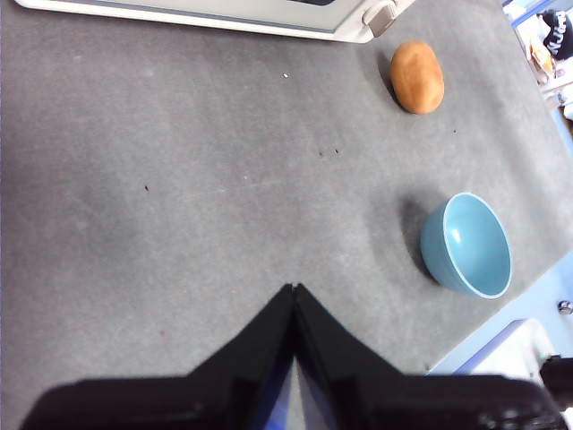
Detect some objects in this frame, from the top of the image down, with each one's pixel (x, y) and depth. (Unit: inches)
- orange bread roll: [415, 72], 20.2 in
- blue bowl: [465, 245], 20.2 in

